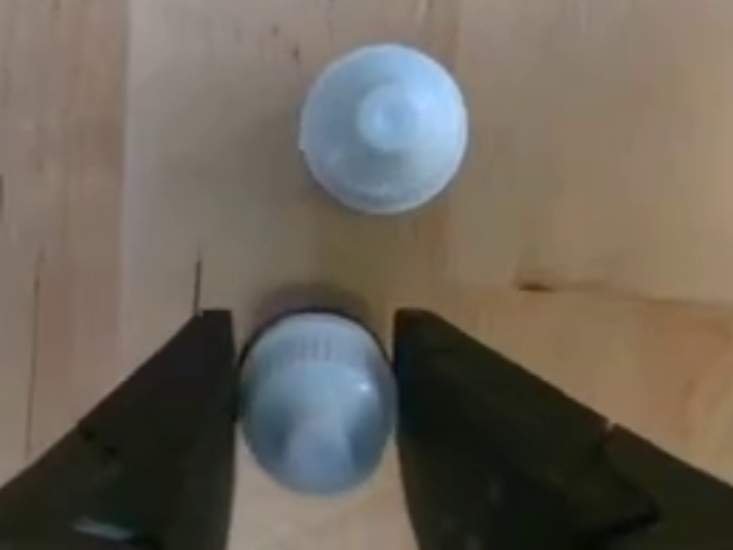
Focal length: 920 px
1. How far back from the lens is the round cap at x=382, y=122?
approximately 8.7 cm
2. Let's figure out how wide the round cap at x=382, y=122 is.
approximately 1.7 cm
